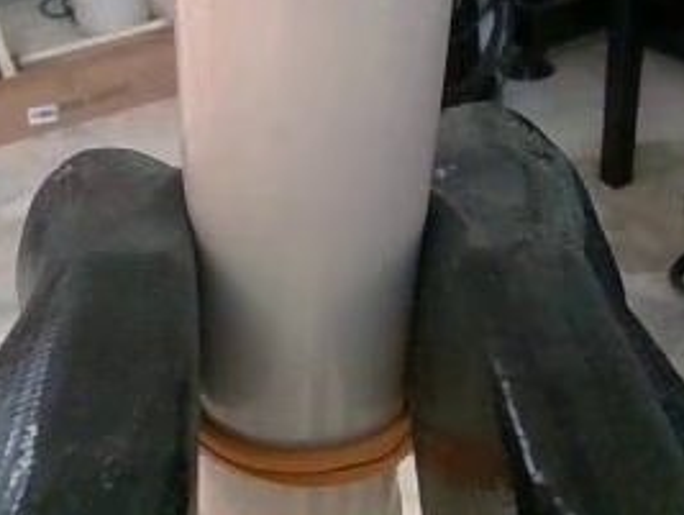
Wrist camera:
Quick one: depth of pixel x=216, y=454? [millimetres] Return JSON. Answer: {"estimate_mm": 100}
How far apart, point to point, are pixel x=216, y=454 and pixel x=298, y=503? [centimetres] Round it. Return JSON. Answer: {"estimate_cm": 1}
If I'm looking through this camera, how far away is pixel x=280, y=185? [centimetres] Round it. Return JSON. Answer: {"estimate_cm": 8}
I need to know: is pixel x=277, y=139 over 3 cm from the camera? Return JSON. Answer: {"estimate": true}
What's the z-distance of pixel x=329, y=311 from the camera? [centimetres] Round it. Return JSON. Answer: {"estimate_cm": 9}
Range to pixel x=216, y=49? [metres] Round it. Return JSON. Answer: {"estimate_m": 0.07}
